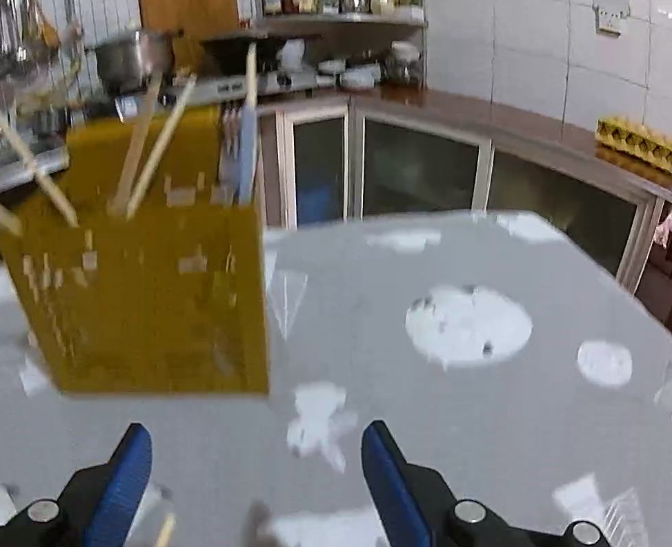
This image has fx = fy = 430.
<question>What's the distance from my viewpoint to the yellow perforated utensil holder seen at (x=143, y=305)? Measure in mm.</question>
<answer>Approximately 221 millimetres.</answer>
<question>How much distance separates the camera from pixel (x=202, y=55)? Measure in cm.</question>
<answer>Roughly 150.9 centimetres from the viewpoint.</answer>
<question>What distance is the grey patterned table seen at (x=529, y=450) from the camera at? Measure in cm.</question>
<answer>Close to 23.2 centimetres.</answer>
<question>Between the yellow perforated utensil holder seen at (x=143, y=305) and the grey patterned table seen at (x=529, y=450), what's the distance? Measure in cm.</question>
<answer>The distance is about 25.1 centimetres.</answer>
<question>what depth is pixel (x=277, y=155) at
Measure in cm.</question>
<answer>Around 134.2 centimetres.</answer>
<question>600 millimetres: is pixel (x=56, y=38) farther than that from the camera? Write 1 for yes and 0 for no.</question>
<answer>1</answer>
